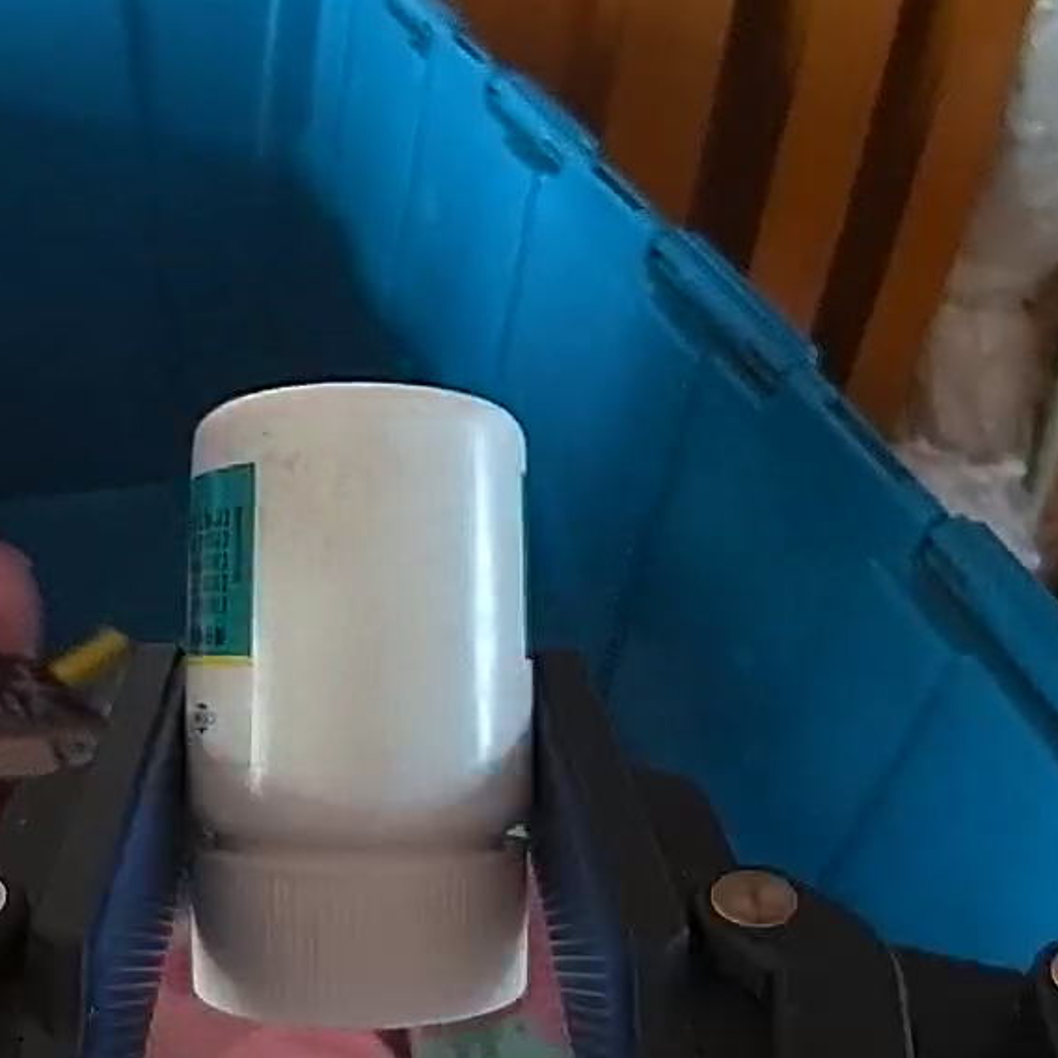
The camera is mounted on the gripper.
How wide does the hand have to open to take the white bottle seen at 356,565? Just about 3.3 cm.
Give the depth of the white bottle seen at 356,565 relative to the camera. Close to 10.4 cm.
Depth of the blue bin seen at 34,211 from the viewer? Maybe 53.1 cm.
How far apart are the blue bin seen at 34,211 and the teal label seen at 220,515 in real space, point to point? It comes to 45.2 cm.
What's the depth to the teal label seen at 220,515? I'd estimate 11.2 cm.
